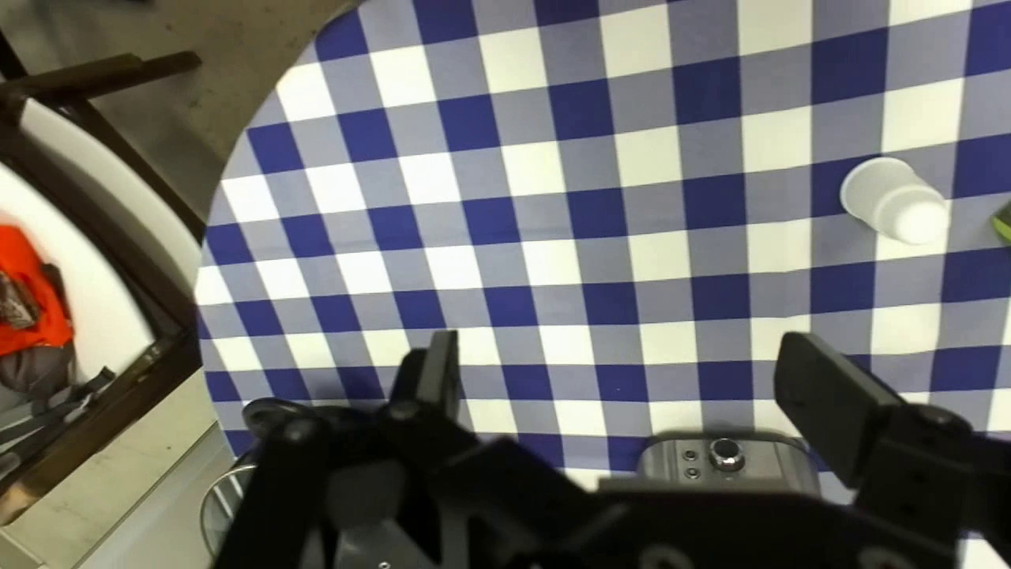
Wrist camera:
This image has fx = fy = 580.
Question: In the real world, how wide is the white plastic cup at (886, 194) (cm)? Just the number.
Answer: 4.3

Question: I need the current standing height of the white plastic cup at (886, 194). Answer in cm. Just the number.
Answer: 7.4

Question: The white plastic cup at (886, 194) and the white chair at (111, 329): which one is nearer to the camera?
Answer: white plastic cup

